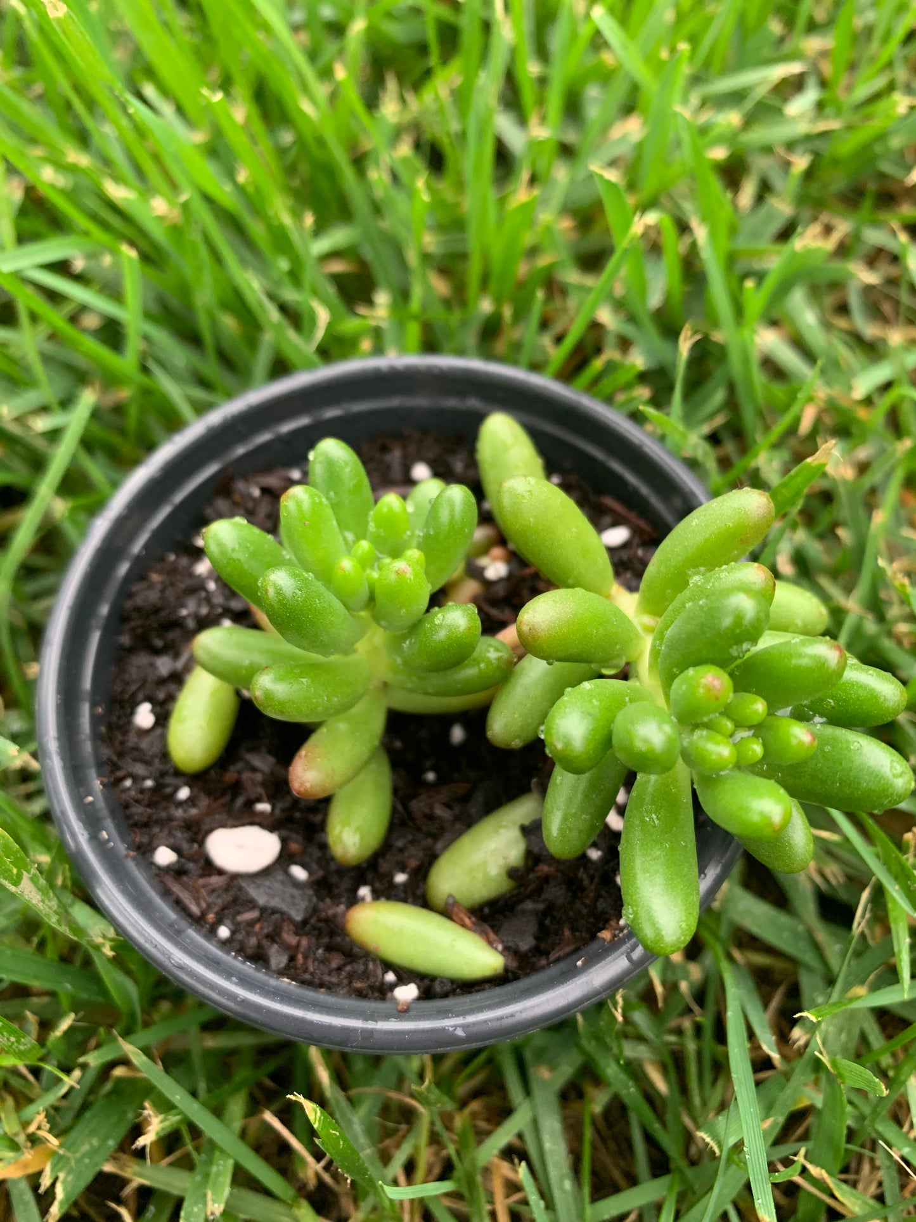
Measured along its longest side, the plump succulent leaf at 660,863 is about 22 mm.
Measured along its longest side, the white perlite pebble at 242,848 is about 11 mm.
The plump succulent leaf at 660,863 has a width of 9 mm.
Straight-line distance, the pot rim at 203,952 to the black plastic pot at 170,523: 69 mm.
